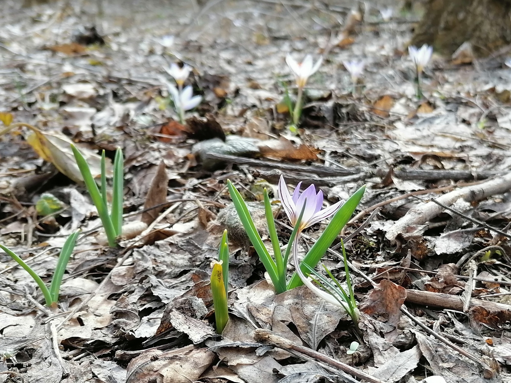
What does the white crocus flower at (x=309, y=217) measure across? ~48 millimeters.
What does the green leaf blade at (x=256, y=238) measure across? ~10 millimeters.
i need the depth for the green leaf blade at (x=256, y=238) ~541 millimeters.
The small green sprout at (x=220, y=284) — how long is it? ~86 millimeters.
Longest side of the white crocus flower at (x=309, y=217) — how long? ~102 millimeters.
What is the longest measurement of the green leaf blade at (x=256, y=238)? ~108 millimeters.
